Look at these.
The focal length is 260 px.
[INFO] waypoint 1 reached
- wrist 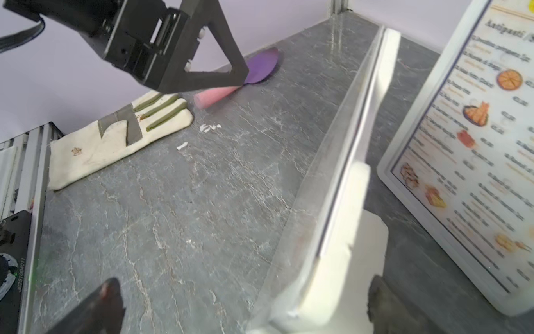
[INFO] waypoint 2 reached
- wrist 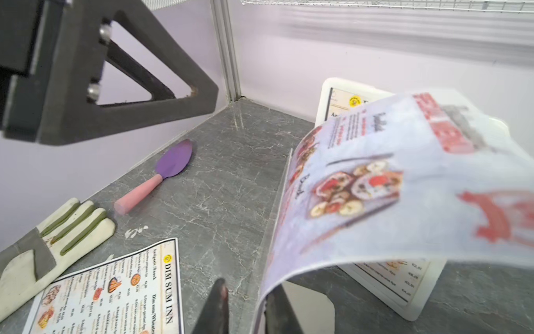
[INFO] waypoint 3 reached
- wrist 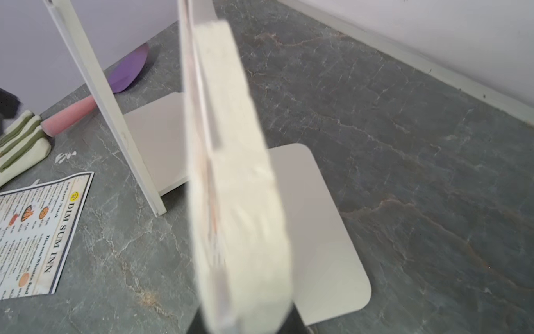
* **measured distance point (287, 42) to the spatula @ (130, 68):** 0.273 meters
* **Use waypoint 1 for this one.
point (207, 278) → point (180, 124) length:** 0.252 meters
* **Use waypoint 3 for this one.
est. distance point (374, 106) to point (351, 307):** 0.185 meters
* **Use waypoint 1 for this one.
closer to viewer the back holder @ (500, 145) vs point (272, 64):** The back holder @ (500, 145)
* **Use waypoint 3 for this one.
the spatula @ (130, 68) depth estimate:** 0.428 meters
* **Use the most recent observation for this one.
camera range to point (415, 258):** 0.217 meters
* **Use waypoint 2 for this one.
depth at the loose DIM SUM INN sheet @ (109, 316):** 0.339 meters
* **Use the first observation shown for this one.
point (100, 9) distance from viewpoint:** 0.140 meters
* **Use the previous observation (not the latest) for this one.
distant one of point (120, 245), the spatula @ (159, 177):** The spatula @ (159, 177)
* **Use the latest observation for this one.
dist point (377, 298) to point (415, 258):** 0.041 meters
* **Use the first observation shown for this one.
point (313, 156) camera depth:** 0.383 meters
